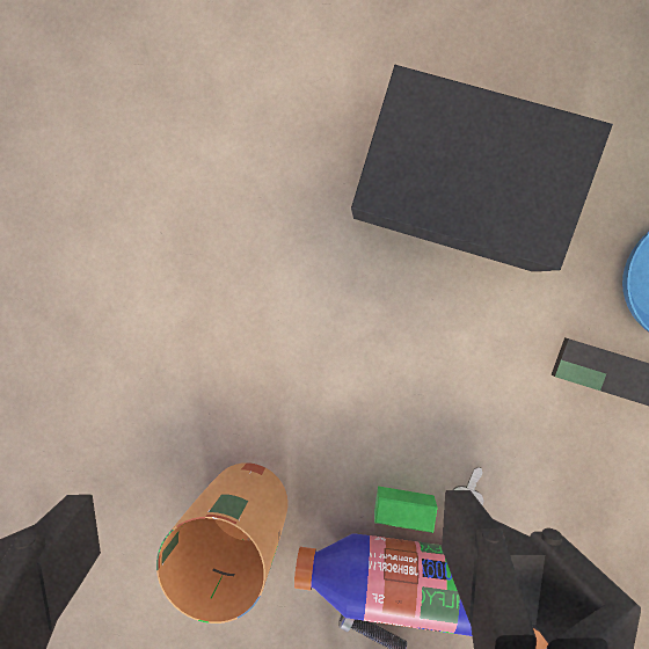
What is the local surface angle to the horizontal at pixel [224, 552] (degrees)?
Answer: 88
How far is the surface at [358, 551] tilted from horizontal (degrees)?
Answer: 67
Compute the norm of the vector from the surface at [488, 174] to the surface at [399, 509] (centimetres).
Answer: 26
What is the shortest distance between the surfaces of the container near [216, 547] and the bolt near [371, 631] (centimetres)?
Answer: 8
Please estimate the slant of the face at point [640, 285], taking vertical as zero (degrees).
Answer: 90
